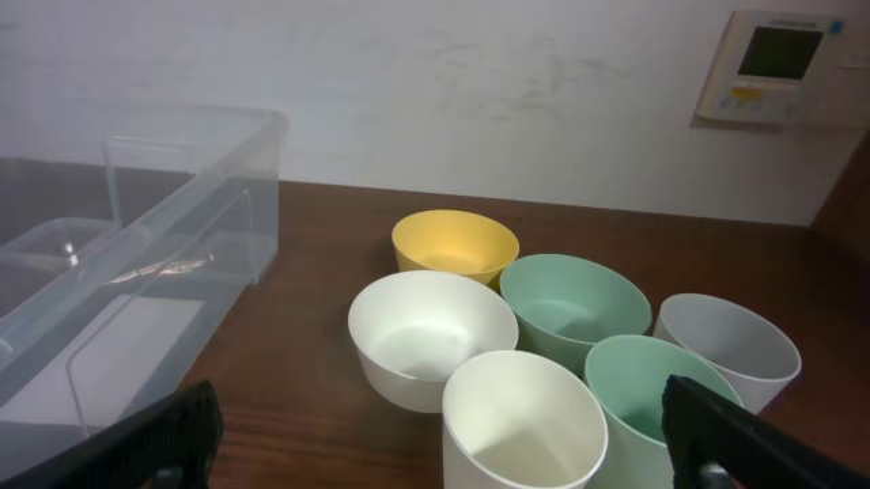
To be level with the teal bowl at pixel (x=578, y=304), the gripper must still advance 27 cm.
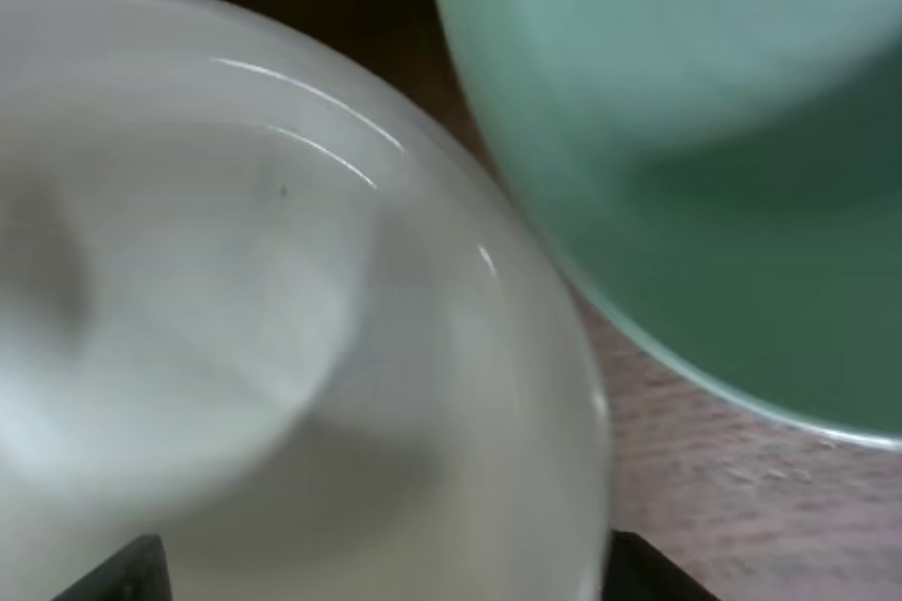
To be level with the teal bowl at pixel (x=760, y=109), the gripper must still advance 4 cm.
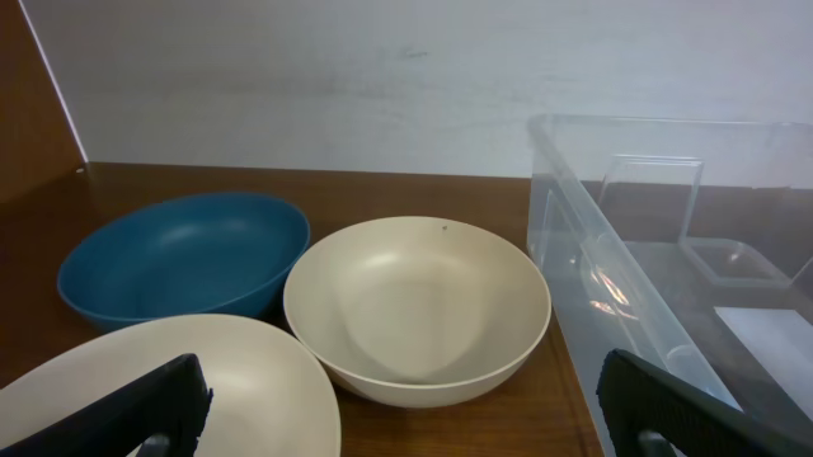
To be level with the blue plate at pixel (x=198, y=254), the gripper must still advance 30 cm.
